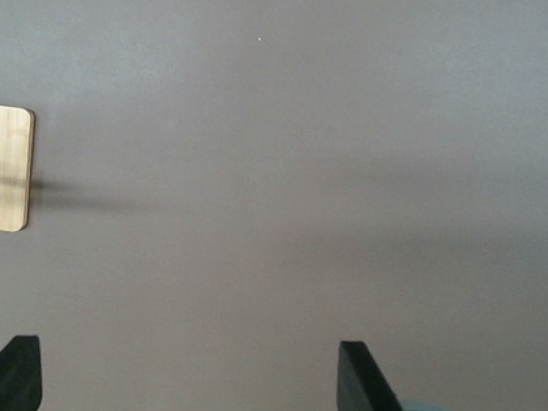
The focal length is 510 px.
What distance is the spot at pixel (48, 395) from the camera at, in millimetres? Format: JSON
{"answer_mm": 682}

In this picture, how far from the camera is the spot at pixel (127, 65), in millimetres? Format: JSON
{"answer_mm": 607}

I want to know how far the spot at pixel (479, 75) is from the camera. Measure in millimetres. Format: JSON
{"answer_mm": 640}

Give the depth of the spot at pixel (208, 268) relative to the camera. Measure in millimetres. Format: JSON
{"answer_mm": 663}

